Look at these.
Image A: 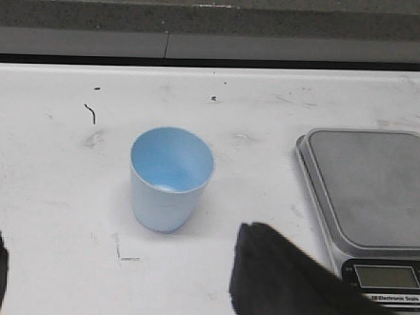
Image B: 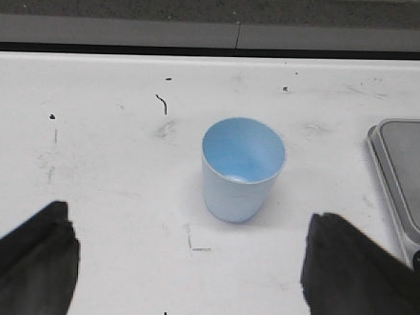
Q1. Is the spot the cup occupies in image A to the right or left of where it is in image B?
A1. left

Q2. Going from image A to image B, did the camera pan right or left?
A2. left

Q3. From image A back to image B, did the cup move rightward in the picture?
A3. yes

